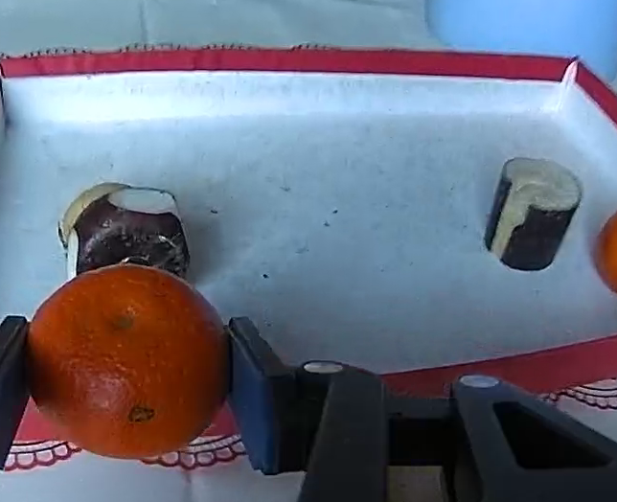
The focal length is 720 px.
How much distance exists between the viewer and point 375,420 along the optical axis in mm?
93

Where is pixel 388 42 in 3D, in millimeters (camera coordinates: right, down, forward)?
(56, -133, 456)

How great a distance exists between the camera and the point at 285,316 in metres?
0.255

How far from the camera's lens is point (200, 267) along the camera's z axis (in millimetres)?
267

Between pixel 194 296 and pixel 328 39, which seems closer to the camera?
pixel 194 296

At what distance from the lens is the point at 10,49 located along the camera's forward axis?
389 mm

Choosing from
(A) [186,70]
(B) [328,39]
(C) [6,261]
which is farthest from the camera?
(B) [328,39]

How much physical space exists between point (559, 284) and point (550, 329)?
2.8 cm

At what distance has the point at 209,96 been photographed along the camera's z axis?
1.115 feet

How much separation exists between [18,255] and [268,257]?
95 millimetres

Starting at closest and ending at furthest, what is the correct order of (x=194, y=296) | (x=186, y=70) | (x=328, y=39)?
(x=194, y=296)
(x=186, y=70)
(x=328, y=39)

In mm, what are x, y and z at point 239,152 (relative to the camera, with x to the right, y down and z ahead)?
(-31, -45, 326)

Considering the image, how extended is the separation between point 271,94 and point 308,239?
95 millimetres

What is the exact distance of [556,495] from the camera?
7.4 cm

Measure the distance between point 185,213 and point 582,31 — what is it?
30.2 centimetres

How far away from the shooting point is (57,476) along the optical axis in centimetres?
19.2

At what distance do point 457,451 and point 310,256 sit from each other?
18.9 centimetres

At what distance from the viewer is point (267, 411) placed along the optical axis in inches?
4.39

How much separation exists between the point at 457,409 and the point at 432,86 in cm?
29.3

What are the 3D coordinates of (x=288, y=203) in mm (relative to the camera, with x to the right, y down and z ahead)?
(-8, -20, 303)

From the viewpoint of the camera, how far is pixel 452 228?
0.999 ft

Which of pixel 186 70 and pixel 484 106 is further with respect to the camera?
pixel 484 106

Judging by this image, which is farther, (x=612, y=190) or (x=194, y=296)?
(x=612, y=190)
